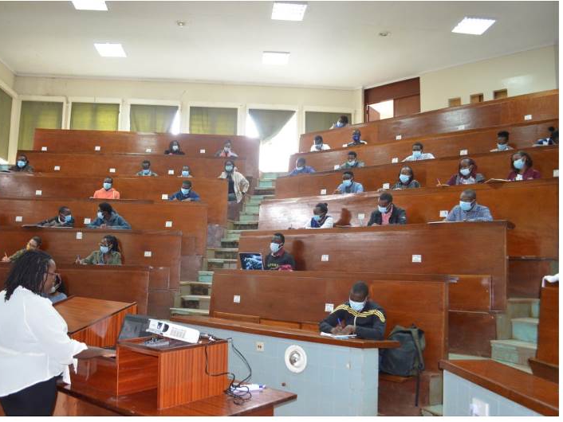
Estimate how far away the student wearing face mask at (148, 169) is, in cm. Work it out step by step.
Edge pixels: (136, 173), (157, 173)
True size ~ 29.8 cm
Apparent size = 157 - 136 = 21 px
Focal length ~ 540 px
Distance = focal length * true size / apparent size = 540 * 29.8 / 21 = 766.3 cm
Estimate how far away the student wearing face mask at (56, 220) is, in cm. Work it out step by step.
Edge pixels: (38, 223), (74, 223)
True size ~ 40.2 cm
Apparent size = 74 - 38 = 36 px
Distance = focal length * true size / apparent size = 540 * 40.2 / 36 = 603.0 cm
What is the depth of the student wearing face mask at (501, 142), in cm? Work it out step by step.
Edge pixels: (491, 149), (513, 149)
True size ~ 24.5 cm
Apparent size = 513 - 491 = 22 px
Distance = focal length * true size / apparent size = 540 * 24.5 / 22 = 601.4 cm
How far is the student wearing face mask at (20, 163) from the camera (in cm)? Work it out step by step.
Edge pixels: (8, 169), (32, 169)
True size ~ 34.5 cm
Apparent size = 32 - 8 = 24 px
Distance = focal length * true size / apparent size = 540 * 34.5 / 24 = 776.2 cm
